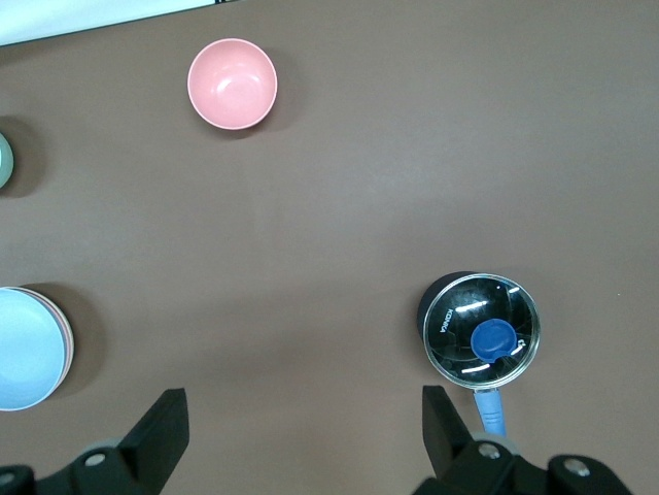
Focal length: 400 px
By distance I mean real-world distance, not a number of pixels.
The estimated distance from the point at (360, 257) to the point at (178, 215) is 12.4 inches.
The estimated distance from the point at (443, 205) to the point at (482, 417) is 13.3 inches.
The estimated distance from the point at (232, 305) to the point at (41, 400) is 13.1 inches.
